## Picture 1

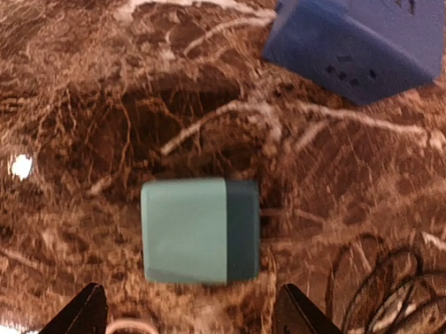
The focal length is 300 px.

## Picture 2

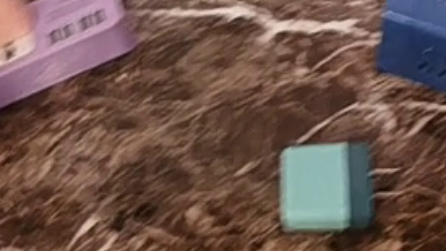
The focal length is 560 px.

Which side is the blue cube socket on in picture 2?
right
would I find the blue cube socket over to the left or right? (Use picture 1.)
right
